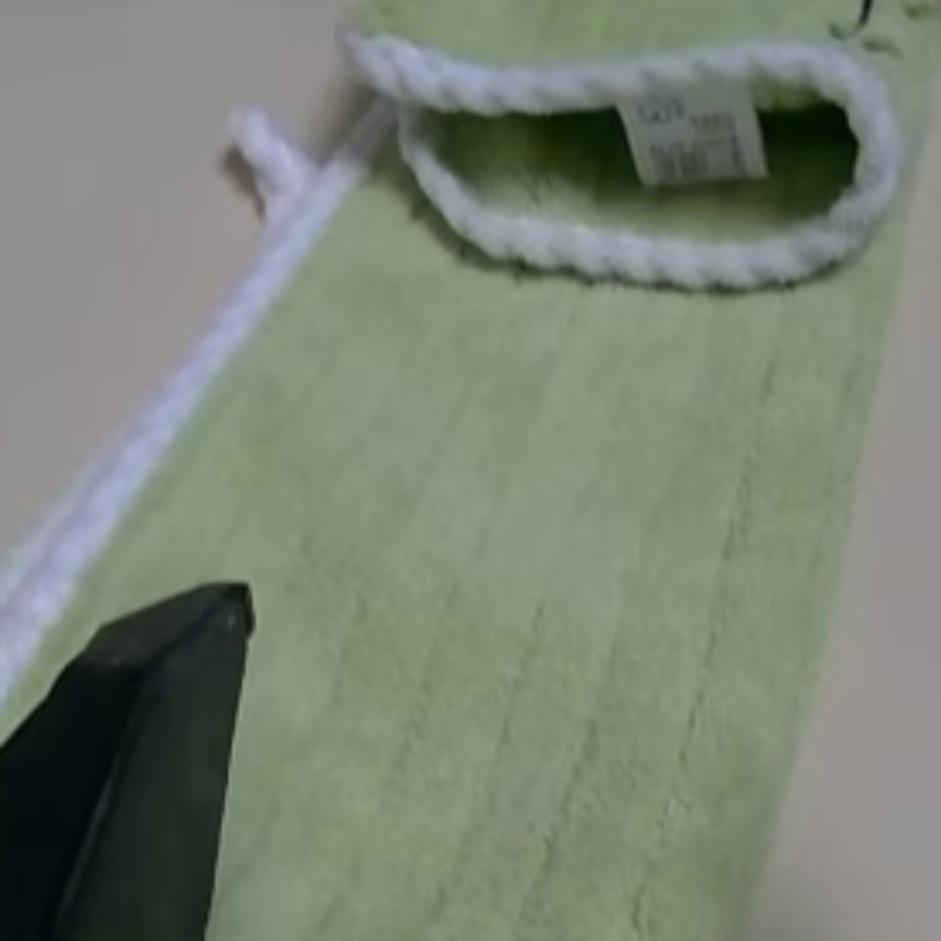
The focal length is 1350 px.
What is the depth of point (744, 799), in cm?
20.2
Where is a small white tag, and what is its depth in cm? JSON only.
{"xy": [693, 134], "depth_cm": 27.4}
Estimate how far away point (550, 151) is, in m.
0.29
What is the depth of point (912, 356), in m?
0.27
